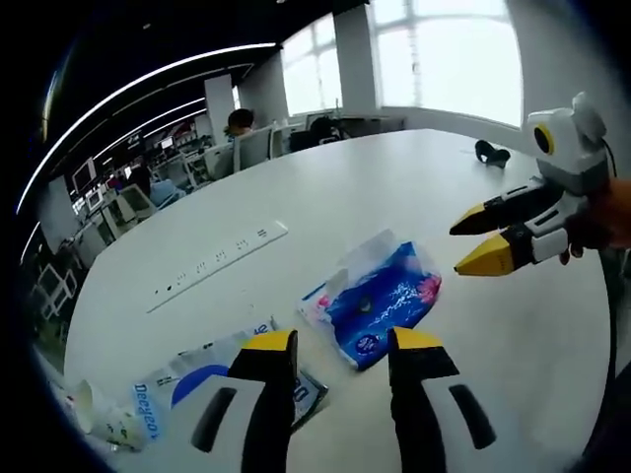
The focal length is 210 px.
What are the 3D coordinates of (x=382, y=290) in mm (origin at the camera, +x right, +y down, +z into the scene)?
(48, 49, 209)

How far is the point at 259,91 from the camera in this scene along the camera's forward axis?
13.158ft

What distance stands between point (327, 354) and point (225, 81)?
6058 mm

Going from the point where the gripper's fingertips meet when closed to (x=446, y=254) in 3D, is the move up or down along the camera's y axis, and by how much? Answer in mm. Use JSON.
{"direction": "up", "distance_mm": 34}

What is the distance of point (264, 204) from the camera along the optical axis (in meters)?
0.455

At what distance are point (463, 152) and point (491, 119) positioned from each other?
1.289 m

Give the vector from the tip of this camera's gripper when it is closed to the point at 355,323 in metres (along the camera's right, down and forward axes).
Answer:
(0.021, 0.025, 0.061)

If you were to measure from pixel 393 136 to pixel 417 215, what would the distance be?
0.919 meters

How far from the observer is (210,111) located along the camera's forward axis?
12.242 feet

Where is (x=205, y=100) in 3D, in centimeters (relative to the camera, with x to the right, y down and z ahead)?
(-328.8, -361.2, 355.3)

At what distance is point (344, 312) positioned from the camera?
6.80 inches

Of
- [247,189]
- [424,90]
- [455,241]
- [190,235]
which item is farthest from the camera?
[424,90]

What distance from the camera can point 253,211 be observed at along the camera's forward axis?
0.437 m

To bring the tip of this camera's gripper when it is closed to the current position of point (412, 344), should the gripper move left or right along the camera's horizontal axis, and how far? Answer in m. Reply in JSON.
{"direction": "right", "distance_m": 0.040}

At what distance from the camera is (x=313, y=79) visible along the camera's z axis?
2.762 metres

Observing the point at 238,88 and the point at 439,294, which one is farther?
the point at 238,88

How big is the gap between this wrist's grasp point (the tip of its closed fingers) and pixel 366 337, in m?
0.069

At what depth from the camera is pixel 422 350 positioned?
8.3 cm

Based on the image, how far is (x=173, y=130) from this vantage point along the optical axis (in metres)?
3.618

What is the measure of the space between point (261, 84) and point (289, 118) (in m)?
1.634

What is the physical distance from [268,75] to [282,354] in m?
5.416

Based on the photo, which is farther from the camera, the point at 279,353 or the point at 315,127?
the point at 315,127

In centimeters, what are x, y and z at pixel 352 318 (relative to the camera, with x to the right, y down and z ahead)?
(1.5, 7.0, 18.5)

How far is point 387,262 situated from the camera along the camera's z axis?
0.722 ft

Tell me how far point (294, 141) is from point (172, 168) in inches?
66.92

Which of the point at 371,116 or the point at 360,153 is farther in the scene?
the point at 371,116

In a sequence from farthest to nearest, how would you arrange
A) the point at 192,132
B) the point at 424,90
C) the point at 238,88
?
the point at 238,88 → the point at 192,132 → the point at 424,90
